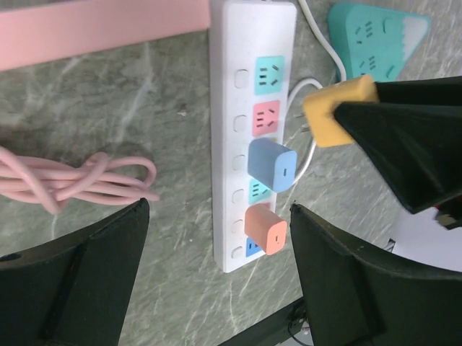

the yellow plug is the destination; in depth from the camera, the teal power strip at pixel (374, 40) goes closer
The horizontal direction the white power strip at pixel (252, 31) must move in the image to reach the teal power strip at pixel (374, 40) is right.
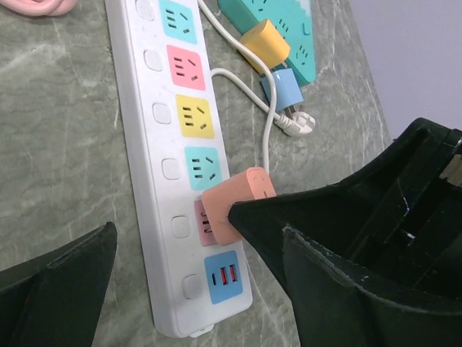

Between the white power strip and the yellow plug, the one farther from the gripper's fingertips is the yellow plug.
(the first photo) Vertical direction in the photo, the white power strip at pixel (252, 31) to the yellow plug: down.
